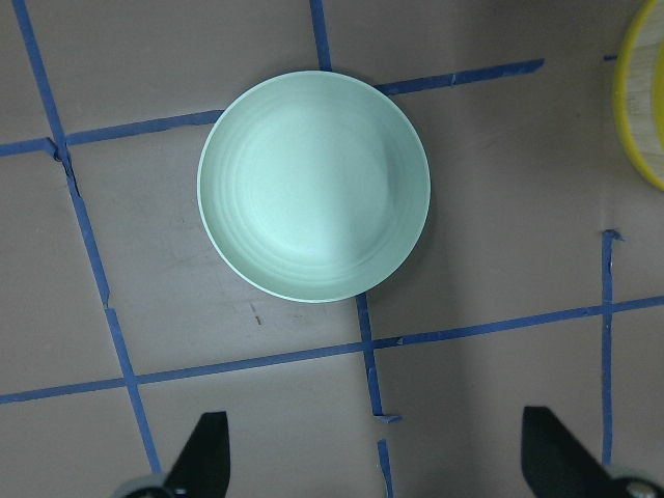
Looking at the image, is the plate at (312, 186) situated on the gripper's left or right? It's left for the plate at (312, 186).
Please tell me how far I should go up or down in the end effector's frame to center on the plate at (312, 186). Move the gripper 8.4 centimetres up.
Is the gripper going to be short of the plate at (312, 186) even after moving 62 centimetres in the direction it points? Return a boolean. False
